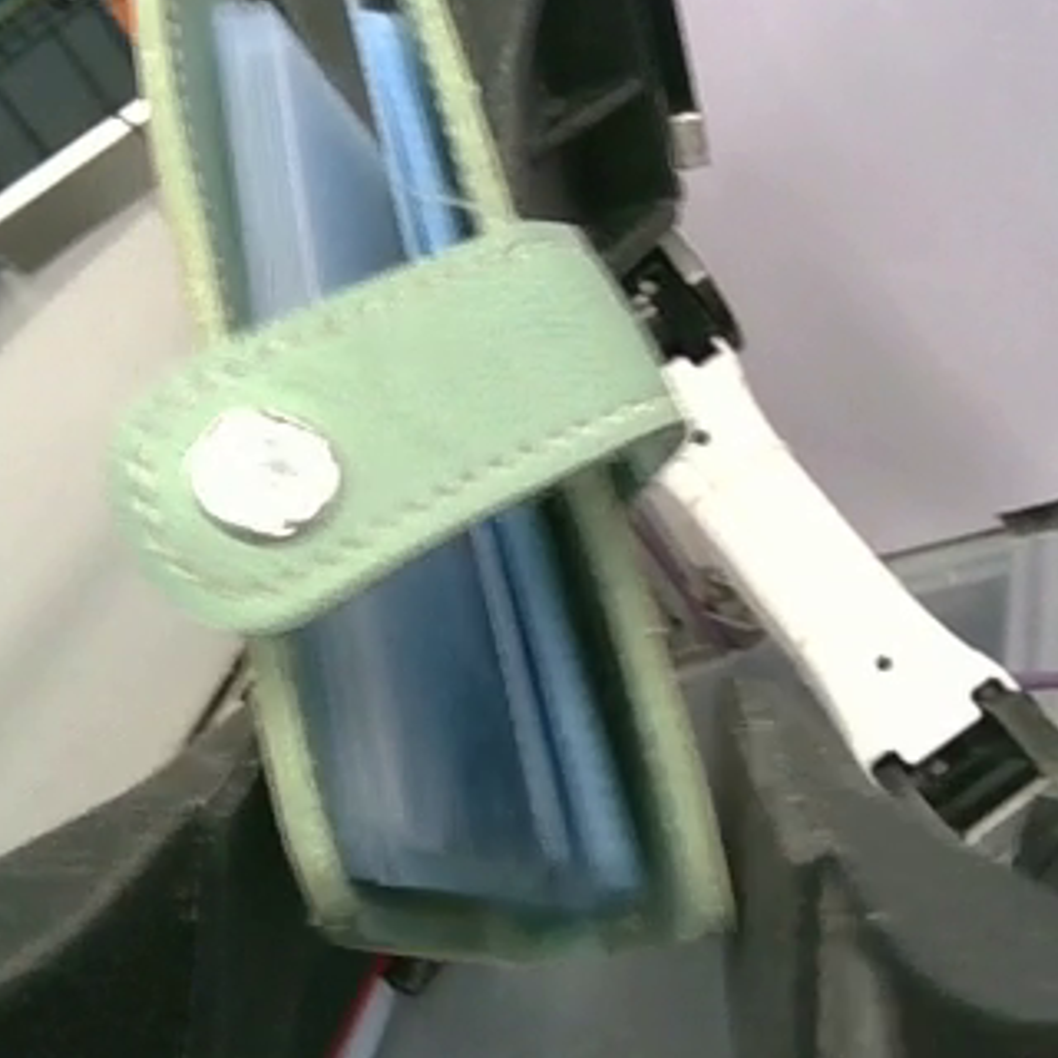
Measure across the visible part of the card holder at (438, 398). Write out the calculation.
Real size ≈ 4.4 cm
Edge pixels: (122, 454), (671, 394)
Apparent size = √((671 - 122)² + (454 - 394)²) = 552 px
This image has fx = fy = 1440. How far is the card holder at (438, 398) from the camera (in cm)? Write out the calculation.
Distance from the camera = focal length · real size / apparent size = 1440 · 4.4 / 552 = 11.5 cm
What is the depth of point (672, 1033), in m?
0.683
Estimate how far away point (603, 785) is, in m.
0.124
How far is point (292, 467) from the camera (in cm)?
10.7
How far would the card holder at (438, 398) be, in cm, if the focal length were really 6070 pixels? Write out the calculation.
Distance from the camera = focal length · real size / apparent size = 6070 · 4.4 / 552 = 48.4 cm
